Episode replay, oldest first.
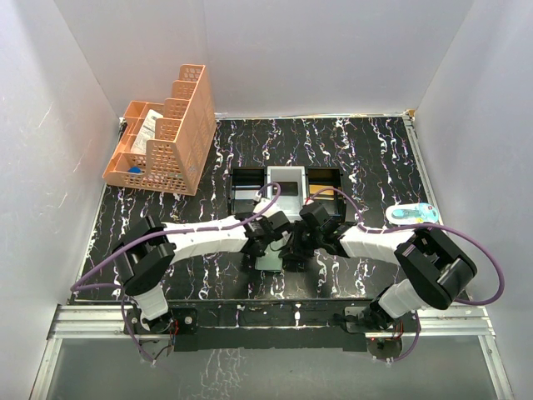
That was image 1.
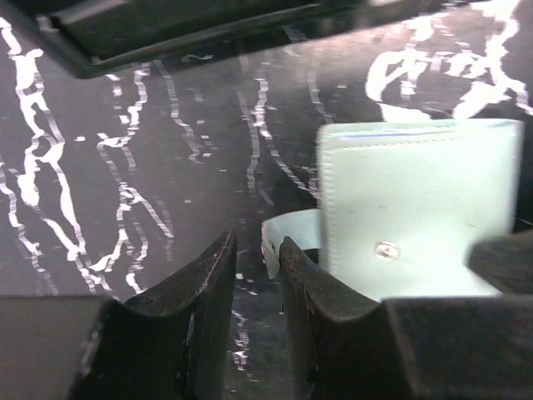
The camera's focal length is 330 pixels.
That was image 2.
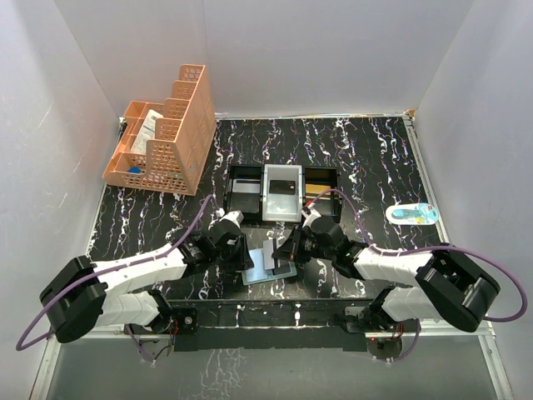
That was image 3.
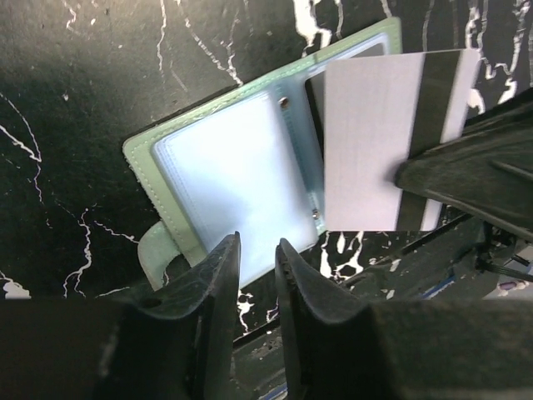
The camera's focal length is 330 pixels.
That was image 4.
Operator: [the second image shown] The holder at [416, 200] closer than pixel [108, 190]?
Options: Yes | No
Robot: Yes
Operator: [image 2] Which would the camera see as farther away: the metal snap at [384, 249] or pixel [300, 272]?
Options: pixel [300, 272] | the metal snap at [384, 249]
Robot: the metal snap at [384, 249]
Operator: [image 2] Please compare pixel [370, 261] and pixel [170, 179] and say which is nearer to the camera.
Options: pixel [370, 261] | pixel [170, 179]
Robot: pixel [370, 261]
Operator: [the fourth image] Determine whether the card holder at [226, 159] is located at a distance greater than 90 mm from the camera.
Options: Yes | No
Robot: Yes
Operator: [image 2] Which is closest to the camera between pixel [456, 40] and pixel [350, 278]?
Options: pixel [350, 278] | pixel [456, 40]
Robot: pixel [456, 40]
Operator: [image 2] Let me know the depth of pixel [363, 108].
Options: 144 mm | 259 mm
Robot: 144 mm
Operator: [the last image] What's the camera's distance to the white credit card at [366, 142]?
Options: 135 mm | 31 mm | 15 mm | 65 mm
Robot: 135 mm
